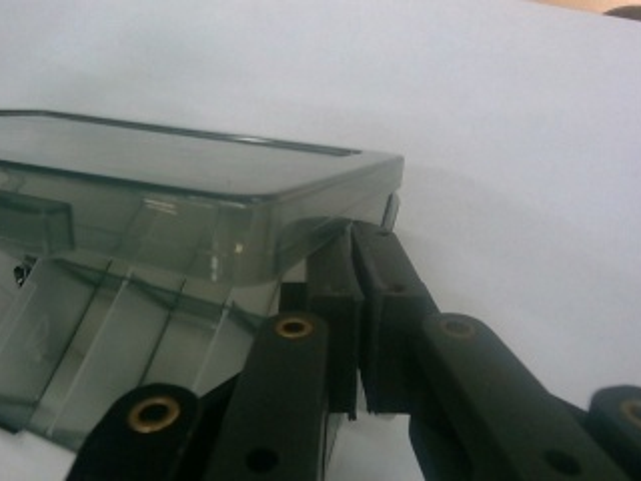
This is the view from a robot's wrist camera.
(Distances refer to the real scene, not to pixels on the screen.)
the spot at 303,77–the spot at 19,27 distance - 26.8 centimeters
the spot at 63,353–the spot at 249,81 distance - 19.0 centimeters
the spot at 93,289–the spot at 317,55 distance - 19.2 centimeters
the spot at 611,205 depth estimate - 20.0 centimeters
